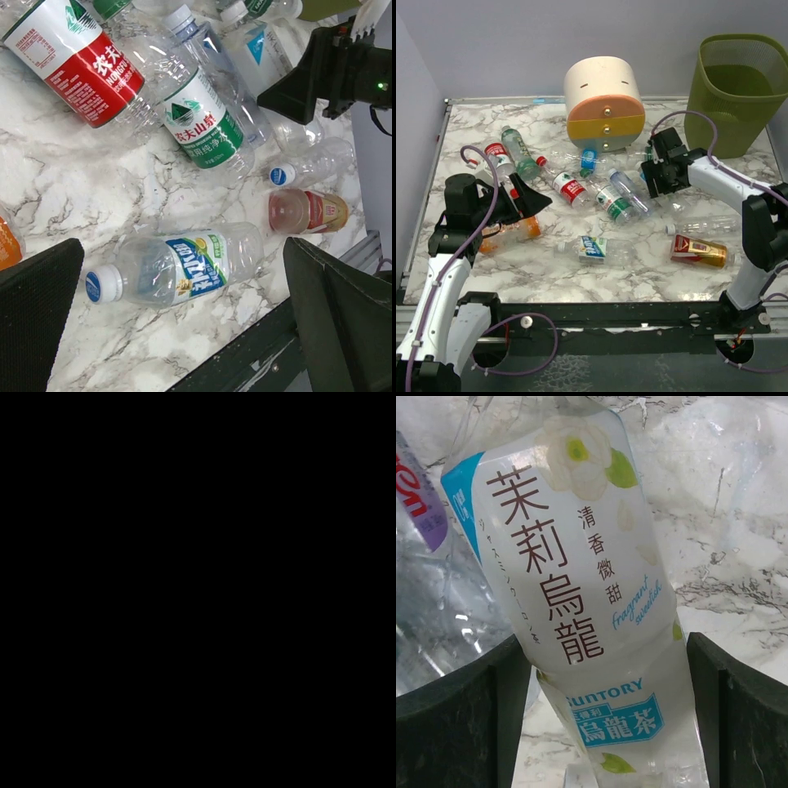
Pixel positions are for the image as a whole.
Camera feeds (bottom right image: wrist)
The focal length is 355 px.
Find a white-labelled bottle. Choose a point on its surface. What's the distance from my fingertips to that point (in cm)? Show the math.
Where the fingertips would meet: pixel (609, 638), depth: about 14.9 cm
White-labelled bottle: pixel (570, 560), depth: about 10.1 cm
Ahead = object depth - fingertip depth = 10.1 - 14.9 = -4.8 cm
Right of the fingertips: about -0.9 cm
Down from the fingertips: about -2.8 cm
Total distance = sqrt(ahead^2 + right^2 + down^2) = sqrt((-4.8)^2 + (-0.9)^2 + (-2.8)^2) = 5.6 cm
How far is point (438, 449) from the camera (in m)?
0.154
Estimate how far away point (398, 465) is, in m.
0.155
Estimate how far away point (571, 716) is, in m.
0.126
